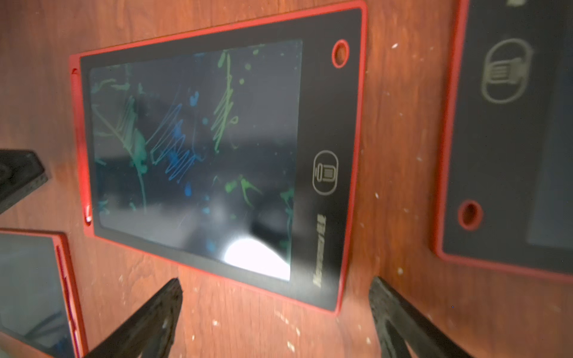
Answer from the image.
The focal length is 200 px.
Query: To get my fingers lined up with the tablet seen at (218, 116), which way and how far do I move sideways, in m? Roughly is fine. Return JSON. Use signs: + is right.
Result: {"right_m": -0.04}
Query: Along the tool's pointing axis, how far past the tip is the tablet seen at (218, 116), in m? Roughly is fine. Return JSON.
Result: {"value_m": 0.06}
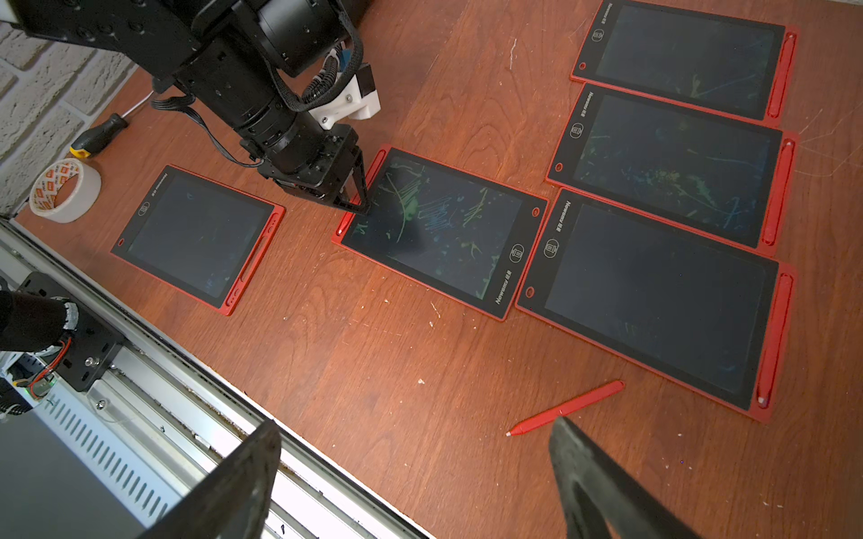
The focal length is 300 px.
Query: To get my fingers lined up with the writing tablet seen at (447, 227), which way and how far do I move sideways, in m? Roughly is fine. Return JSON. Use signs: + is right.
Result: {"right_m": 0.03}
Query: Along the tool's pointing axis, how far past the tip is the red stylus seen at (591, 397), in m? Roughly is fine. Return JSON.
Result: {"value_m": 0.14}
